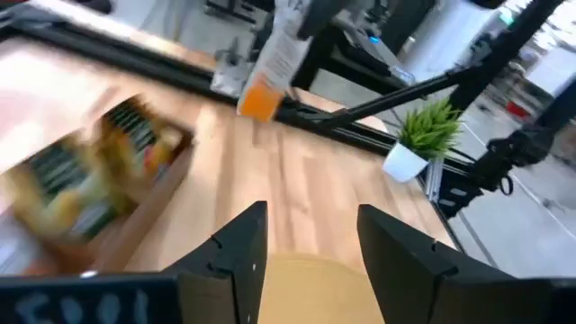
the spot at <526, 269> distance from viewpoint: 81in
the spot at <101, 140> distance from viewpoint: 10in
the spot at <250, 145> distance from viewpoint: 18in
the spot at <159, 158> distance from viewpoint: 12in
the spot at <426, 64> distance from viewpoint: 154in
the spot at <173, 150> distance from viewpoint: 13in
